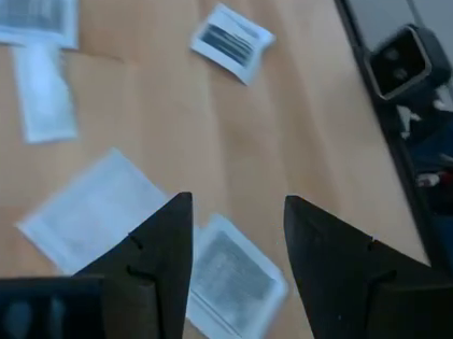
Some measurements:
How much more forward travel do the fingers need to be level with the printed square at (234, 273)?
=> ~5.0 centimeters
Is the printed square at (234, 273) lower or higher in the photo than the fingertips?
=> lower
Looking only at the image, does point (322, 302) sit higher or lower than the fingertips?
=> lower
